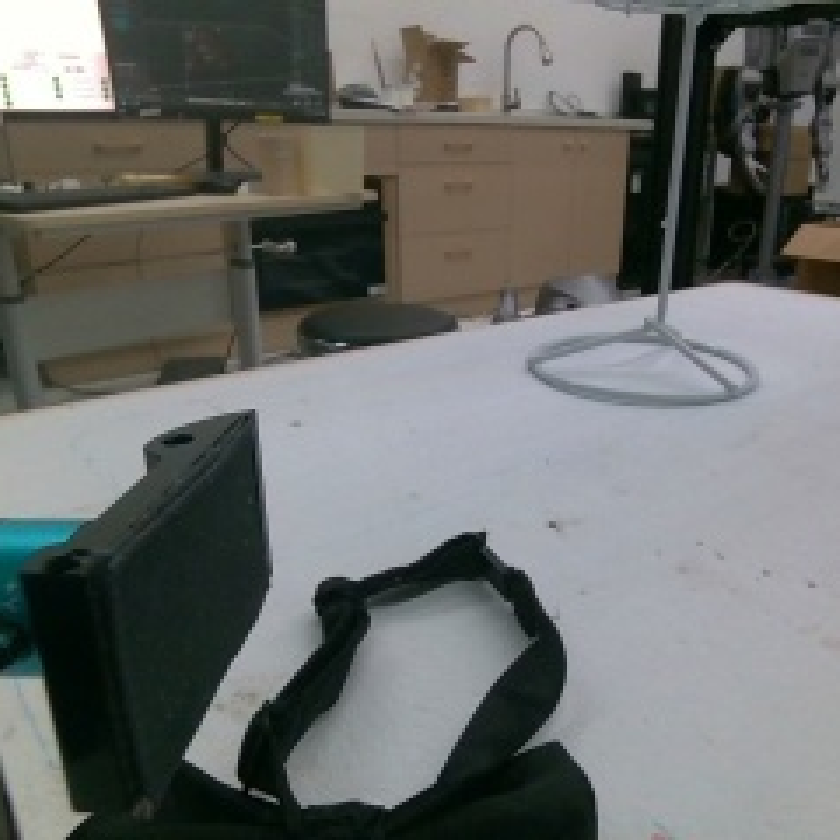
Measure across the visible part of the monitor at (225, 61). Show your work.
True size ≈ 48.8 cm
Edges: (113, 61), (327, 61)
Size in the image = 327 − 113 = 214 px
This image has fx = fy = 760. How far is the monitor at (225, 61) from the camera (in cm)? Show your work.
Distance = focal length × true size ÷ size in the image = 760 × 48.8 ÷ 214 = 173.3 cm
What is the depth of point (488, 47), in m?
3.236
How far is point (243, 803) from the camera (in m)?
0.146
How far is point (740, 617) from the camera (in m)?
0.229
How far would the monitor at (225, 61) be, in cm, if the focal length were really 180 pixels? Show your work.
Distance = focal length × true size ÷ size in the image = 180 × 48.8 ÷ 214 = 41.0 cm
